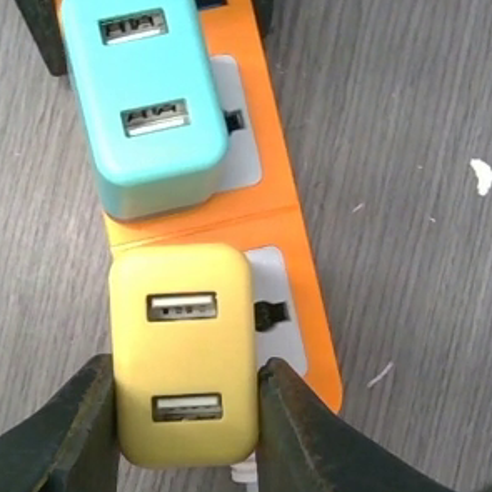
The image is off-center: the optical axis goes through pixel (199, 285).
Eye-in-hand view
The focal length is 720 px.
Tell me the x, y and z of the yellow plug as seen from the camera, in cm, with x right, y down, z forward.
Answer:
(-0.3, 0.0, 12.9)
